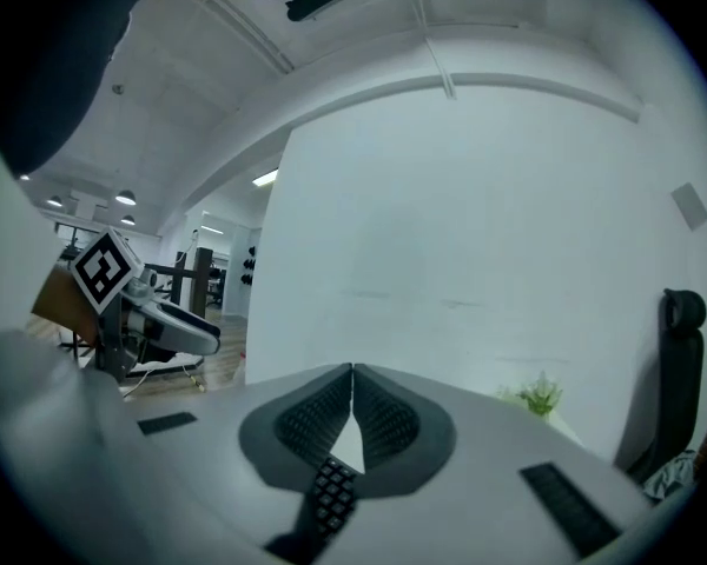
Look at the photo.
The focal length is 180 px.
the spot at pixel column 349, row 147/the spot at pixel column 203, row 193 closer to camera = spot at pixel column 349, row 147
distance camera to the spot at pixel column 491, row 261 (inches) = 18
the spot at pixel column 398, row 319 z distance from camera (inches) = 22
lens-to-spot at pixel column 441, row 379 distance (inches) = 19
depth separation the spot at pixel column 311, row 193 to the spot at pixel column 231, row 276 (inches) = 113
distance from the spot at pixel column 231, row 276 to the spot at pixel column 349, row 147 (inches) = 160
